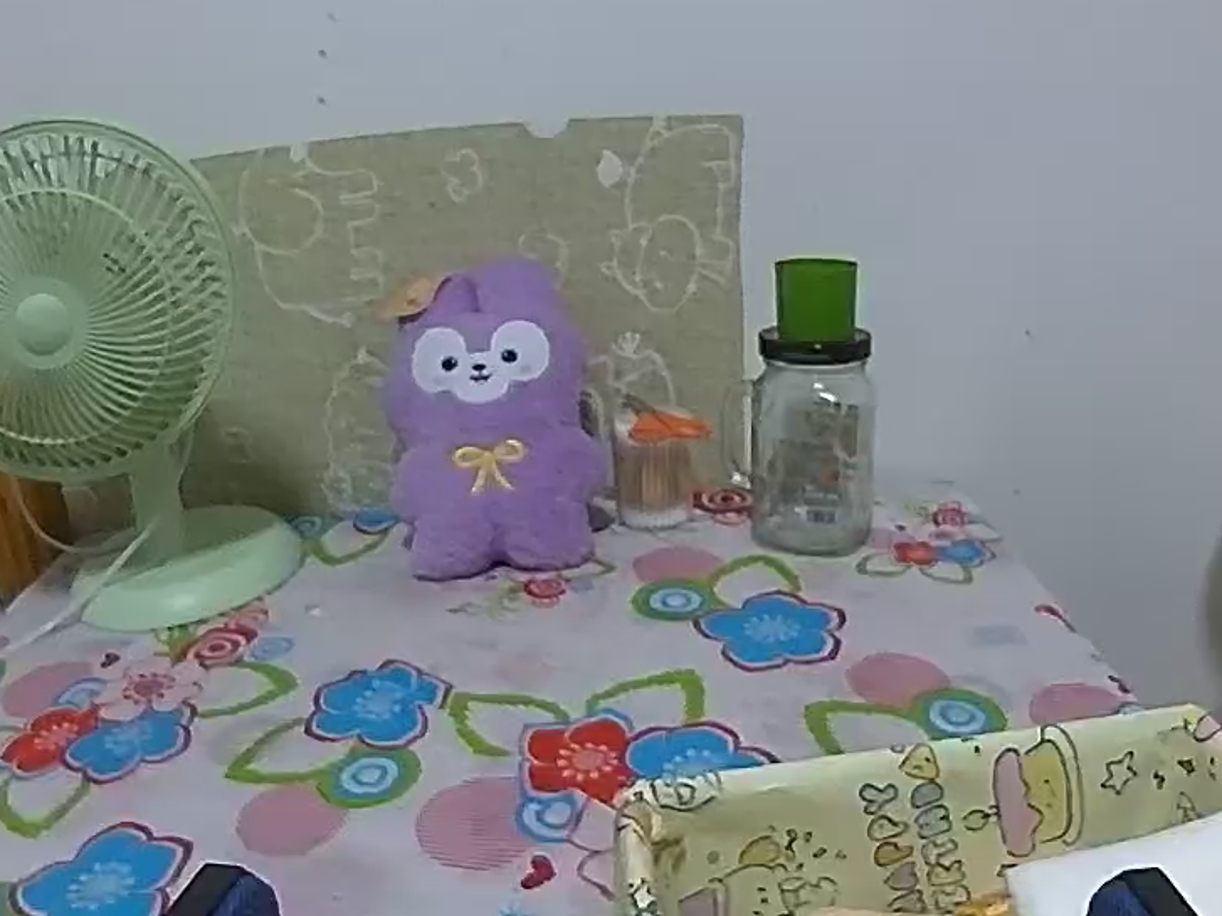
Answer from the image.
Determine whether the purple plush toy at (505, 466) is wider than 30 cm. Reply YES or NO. NO
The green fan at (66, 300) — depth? It's 48.0 cm away.
